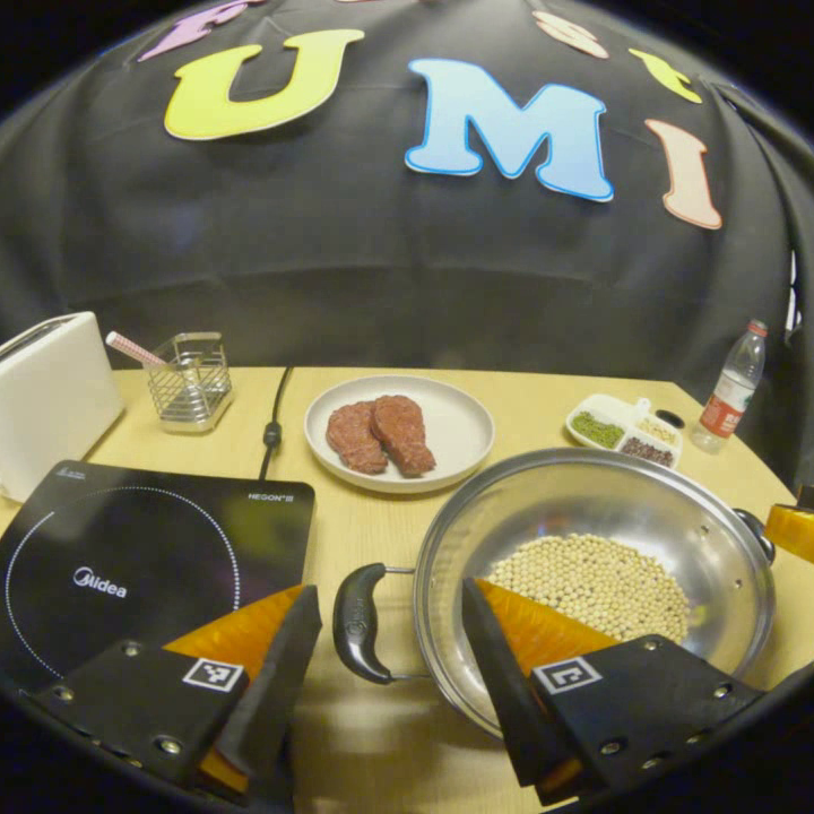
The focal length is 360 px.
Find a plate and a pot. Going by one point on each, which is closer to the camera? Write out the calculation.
Plate: at (456, 416), depth ≈ 47.8 cm
Pot: at (602, 493), depth ≈ 27.4 cm
Compare the depths: 27.4 < 47.8
Closer to the camera: pot
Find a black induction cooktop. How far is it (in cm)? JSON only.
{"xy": [139, 552], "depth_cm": 19.8}
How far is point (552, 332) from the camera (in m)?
0.621
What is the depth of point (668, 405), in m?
0.560
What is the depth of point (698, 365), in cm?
66.2
